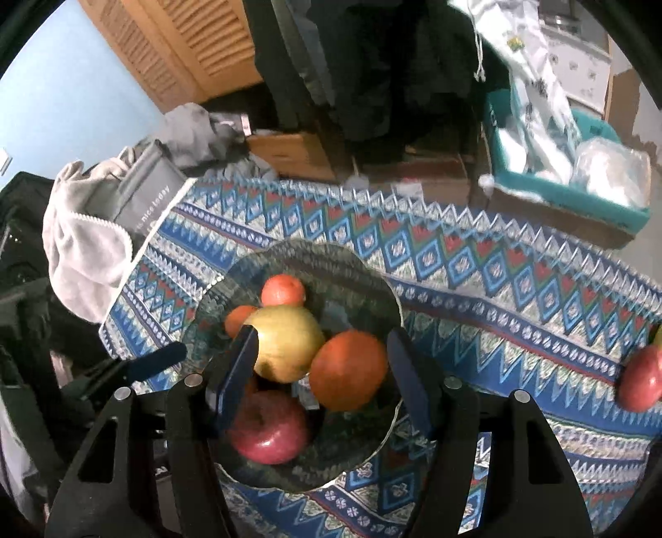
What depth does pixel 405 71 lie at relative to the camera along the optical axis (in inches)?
14.39

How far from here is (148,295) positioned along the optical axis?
1.251 feet

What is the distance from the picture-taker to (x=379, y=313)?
0.23m

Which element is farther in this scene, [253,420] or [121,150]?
[121,150]

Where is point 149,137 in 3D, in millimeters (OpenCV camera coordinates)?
(-577, -440, 634)

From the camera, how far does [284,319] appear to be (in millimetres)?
214

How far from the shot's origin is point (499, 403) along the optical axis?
61 mm

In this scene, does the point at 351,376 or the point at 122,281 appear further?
the point at 122,281

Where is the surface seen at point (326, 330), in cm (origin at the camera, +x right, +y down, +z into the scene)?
(0.6, 6.2, 25.1)

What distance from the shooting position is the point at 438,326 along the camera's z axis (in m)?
0.20

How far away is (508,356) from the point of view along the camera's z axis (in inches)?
6.46

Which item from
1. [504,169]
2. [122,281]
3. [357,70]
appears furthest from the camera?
[122,281]

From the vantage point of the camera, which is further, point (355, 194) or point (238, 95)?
point (238, 95)

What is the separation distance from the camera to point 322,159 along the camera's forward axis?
0.75 metres

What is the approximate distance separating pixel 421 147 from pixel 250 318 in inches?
27.26

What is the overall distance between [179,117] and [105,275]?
0.54 metres

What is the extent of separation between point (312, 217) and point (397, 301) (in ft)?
0.56

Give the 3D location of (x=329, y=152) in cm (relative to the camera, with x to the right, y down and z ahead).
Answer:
(2.9, -35.5, 72.9)

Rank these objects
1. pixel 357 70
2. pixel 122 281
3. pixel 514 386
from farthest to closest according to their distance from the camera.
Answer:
pixel 122 281, pixel 357 70, pixel 514 386

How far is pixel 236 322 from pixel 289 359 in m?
0.08

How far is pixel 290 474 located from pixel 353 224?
0.919 feet

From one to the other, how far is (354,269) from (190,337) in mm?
200

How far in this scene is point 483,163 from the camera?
0.37m
